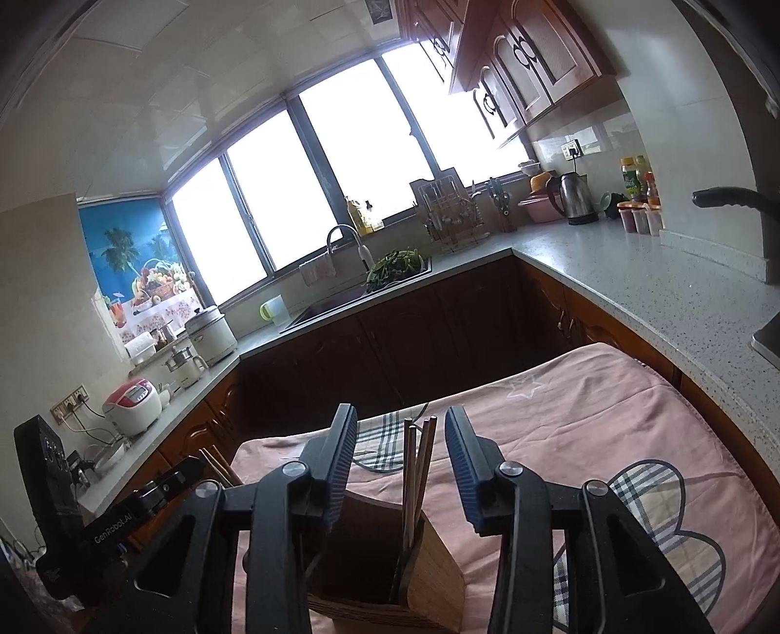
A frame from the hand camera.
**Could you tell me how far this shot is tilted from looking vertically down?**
around 72°

